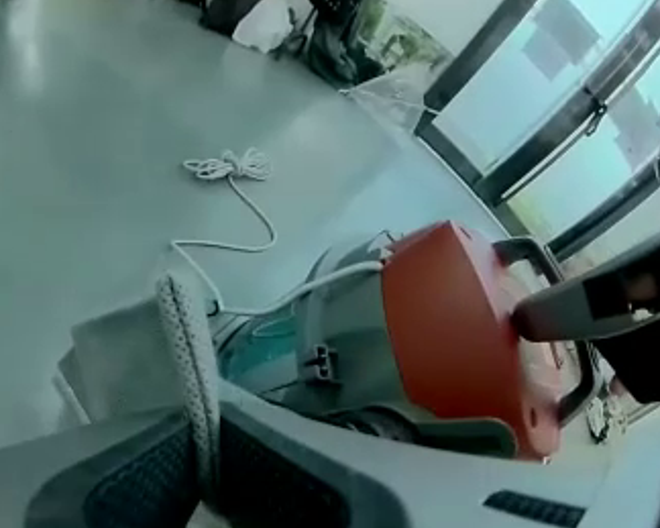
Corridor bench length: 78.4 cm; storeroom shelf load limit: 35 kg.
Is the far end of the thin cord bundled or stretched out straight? Bundled up
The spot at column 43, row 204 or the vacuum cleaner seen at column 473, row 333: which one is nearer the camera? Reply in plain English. Between the vacuum cleaner seen at column 473, row 333 and the spot at column 43, row 204, the nearer to the camera turns out to be the vacuum cleaner seen at column 473, row 333.
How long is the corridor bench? 78.4 cm
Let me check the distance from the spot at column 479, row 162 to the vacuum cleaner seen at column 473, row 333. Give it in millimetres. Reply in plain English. The straight-line distance between the spot at column 479, row 162 and the vacuum cleaner seen at column 473, row 333 is 2716 mm.
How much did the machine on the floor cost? I can't tell its price from the photo.
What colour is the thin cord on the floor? The cord is white.
